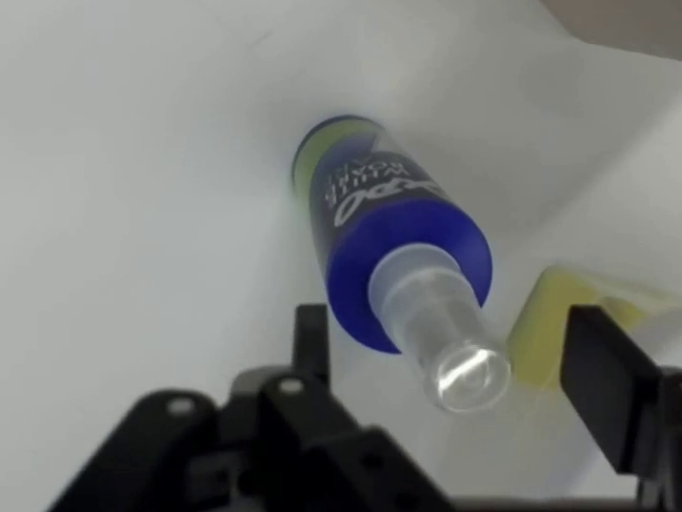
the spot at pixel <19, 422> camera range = 35.9cm
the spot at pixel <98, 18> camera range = 29.8cm
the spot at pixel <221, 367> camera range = 36.7cm
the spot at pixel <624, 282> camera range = 38.5cm
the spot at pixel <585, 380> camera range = 15.4cm
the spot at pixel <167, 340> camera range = 35.7cm
